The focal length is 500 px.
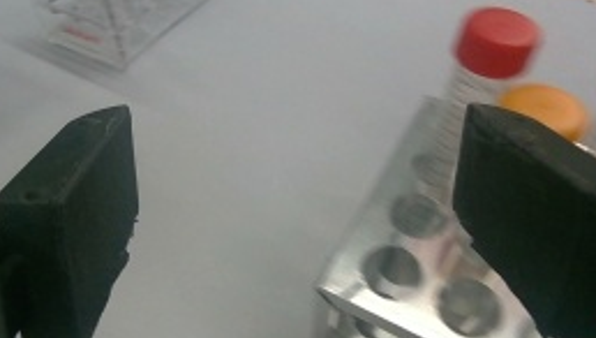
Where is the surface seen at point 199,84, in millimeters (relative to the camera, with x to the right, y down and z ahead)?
(-66, -56, 329)

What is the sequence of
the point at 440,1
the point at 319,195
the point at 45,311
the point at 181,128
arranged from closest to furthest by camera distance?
the point at 45,311
the point at 319,195
the point at 181,128
the point at 440,1

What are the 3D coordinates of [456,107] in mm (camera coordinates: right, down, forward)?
(49, -19, 159)

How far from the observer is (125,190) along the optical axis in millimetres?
92

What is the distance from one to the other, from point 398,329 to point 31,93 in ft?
0.94

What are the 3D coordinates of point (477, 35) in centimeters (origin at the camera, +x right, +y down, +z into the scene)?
(4.9, -3.6, 13.9)

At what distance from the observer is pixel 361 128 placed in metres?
0.30

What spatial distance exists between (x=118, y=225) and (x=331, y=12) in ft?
1.09

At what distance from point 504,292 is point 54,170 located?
5.16 inches

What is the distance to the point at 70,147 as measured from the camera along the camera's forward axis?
80 millimetres

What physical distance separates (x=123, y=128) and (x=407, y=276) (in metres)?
0.10

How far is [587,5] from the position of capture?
395 mm

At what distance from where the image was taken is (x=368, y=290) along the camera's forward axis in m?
0.15

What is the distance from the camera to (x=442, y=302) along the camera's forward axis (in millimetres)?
152

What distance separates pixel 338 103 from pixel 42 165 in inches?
10.05

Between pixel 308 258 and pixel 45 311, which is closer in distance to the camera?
pixel 45 311

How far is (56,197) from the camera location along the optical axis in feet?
0.22

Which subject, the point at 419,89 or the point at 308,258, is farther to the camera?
the point at 419,89

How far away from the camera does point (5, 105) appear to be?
31.2 cm

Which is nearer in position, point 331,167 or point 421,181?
point 421,181

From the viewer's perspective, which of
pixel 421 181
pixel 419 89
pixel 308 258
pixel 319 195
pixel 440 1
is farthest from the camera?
pixel 440 1

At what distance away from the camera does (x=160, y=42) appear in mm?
358

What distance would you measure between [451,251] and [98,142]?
11.8 centimetres
